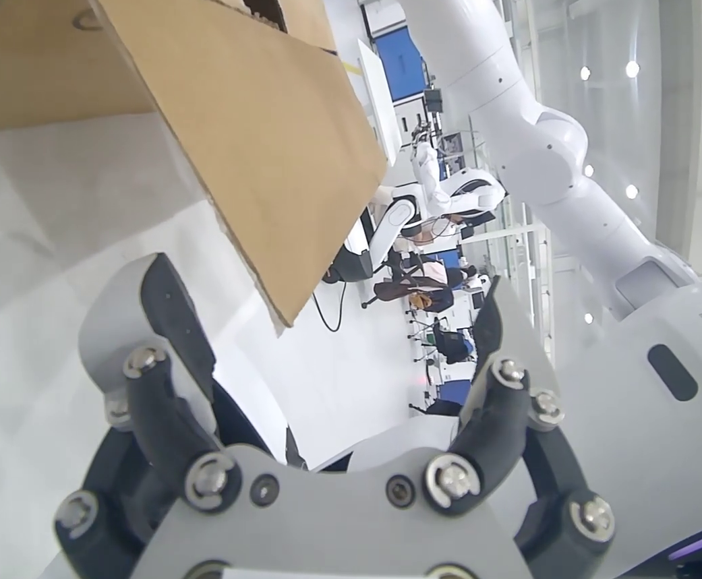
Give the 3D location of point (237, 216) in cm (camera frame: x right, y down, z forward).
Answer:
(-3.9, -2.5, 10.8)

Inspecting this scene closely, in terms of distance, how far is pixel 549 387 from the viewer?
0.279 feet

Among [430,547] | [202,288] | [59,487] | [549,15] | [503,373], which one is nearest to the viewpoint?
[430,547]

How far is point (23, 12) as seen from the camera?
0.09m

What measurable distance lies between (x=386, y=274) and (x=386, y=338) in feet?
2.97

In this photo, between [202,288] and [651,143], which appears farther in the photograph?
[651,143]

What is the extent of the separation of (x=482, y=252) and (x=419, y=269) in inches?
164.22

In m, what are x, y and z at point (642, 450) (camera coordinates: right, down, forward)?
(0.277, 0.154, 0.308)

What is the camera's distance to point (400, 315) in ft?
14.96

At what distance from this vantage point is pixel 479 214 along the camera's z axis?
6.378 ft

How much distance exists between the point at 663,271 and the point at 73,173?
687 millimetres

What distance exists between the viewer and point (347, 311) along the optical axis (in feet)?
9.03

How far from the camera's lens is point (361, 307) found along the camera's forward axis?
306.2cm

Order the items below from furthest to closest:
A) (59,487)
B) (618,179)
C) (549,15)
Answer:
(618,179) > (549,15) > (59,487)

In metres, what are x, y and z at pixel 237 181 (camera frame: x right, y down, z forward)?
(-0.041, -0.039, 0.111)

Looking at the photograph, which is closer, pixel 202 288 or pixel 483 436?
pixel 483 436

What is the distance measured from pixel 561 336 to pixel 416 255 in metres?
5.42

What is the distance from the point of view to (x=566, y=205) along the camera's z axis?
462mm

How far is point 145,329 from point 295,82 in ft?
0.56

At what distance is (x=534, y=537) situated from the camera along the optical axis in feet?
0.23

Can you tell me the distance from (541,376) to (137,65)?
0.14m

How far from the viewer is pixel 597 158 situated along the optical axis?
601.6cm
